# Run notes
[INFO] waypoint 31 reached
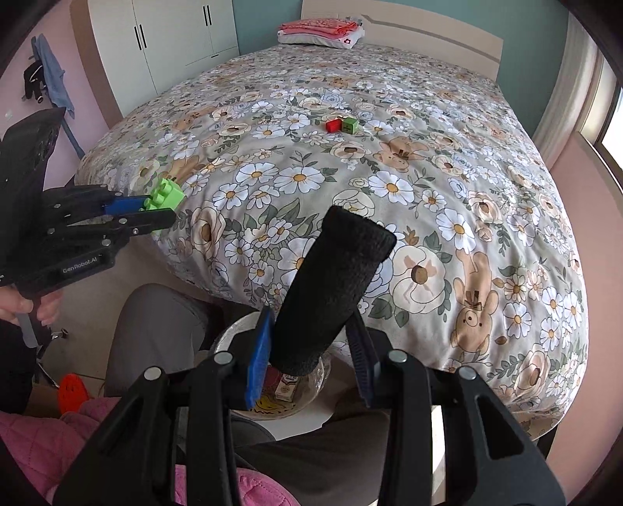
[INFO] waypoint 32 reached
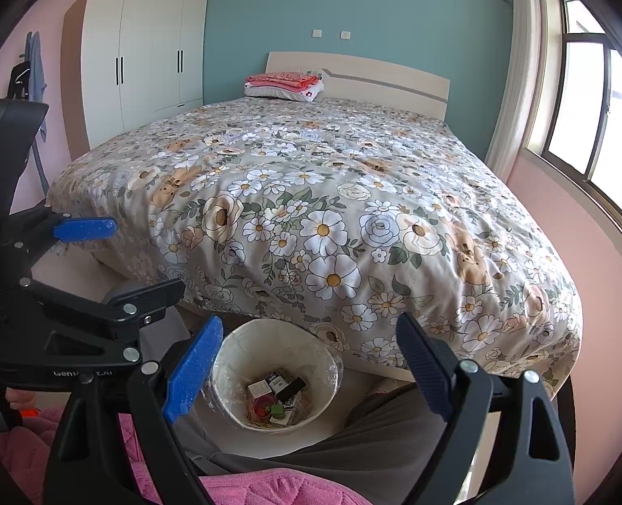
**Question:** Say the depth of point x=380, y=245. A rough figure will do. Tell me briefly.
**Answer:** It's 0.36 m away.

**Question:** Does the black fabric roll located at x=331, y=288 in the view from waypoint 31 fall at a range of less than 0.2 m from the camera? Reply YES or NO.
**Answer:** YES

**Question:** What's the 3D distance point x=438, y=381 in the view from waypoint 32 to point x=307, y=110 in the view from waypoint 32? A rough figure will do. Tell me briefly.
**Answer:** It's about 1.61 m.

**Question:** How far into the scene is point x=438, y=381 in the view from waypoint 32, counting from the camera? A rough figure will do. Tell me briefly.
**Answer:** Its depth is about 0.07 m.

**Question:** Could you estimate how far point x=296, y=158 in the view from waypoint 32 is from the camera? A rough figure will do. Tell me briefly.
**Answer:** I'd say 0.62 m.

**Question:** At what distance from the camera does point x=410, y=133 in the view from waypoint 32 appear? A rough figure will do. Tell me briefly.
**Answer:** 1.17 m.

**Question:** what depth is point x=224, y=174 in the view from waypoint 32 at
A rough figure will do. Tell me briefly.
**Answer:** About 0.47 m from the camera.

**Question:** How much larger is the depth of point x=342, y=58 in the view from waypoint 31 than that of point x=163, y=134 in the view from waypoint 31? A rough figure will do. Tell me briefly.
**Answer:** Just about 0.48 m.

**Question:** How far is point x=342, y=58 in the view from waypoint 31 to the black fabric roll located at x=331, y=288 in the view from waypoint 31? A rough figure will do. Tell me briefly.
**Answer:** The distance is about 1.52 m.

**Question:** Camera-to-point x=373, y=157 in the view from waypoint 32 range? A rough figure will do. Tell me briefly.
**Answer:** Looks like 0.70 m.

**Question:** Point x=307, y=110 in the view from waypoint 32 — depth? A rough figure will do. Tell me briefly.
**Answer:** It's roughly 1.37 m from the lens.

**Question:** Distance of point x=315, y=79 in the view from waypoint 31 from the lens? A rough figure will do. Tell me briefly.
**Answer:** I'd estimate 0.76 m.

